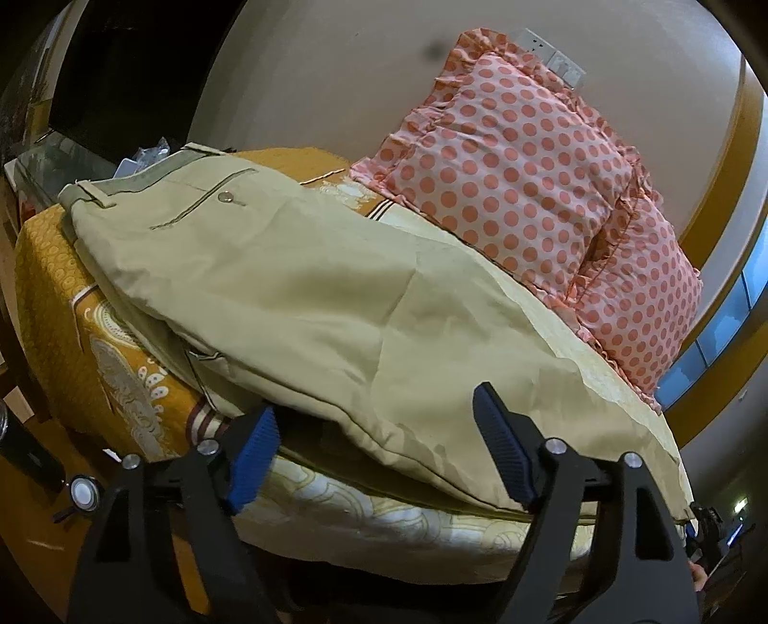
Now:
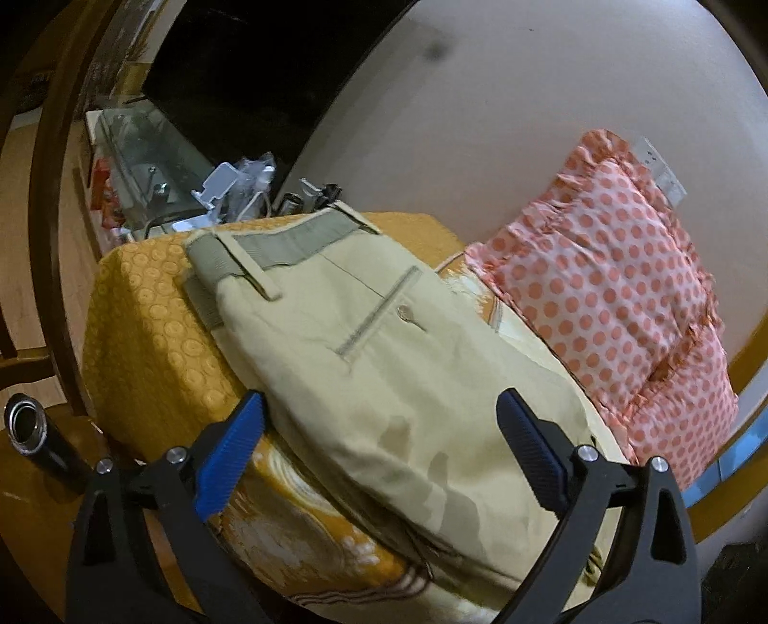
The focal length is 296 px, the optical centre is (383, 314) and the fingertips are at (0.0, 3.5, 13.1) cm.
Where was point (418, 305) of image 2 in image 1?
[241, 190]
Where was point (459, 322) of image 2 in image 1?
[289, 197]
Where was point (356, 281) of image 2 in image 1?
[189, 187]
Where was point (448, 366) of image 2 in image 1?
[263, 225]
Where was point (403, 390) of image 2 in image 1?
[205, 246]
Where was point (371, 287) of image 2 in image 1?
[200, 188]
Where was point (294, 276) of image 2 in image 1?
[138, 197]
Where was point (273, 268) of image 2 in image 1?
[117, 193]
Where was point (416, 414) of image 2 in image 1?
[213, 257]
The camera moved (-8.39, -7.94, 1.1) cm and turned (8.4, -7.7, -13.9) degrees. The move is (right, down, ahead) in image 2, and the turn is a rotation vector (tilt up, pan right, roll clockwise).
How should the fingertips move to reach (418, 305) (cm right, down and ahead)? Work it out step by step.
In image 1: (241, 190)
Lens distortion: too large to triangulate
Depth ≈ 21.1 cm
Right of the camera = (x - centre x) * depth / focal length = (418 - 383) * 21.1 / 296 = 2.5 cm
Down from the camera = (y - centre y) * depth / focal length = (305 - 314) * 21.1 / 296 = -0.6 cm
From the fingertips = (right, down, depth) - fingertips = (2.5, -0.6, 21.1) - (0.0, 3.5, 13.1) = (2.5, -4.1, 8.0) cm
Would closing now pinch that exact spot? no
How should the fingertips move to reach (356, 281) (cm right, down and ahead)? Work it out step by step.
In image 1: (189, 187)
Lens distortion: too large to triangulate
Depth ≈ 19.9 cm
Right of the camera = (x - centre x) * depth / focal length = (356 - 383) * 19.9 / 296 = -1.8 cm
Down from the camera = (y - centre y) * depth / focal length = (281 - 314) * 19.9 / 296 = -2.2 cm
From the fingertips = (right, down, depth) - fingertips = (-1.8, -2.2, 19.9) - (0.0, 3.5, 13.1) = (-1.8, -5.7, 6.8) cm
Would closing now pinch that exact spot? no
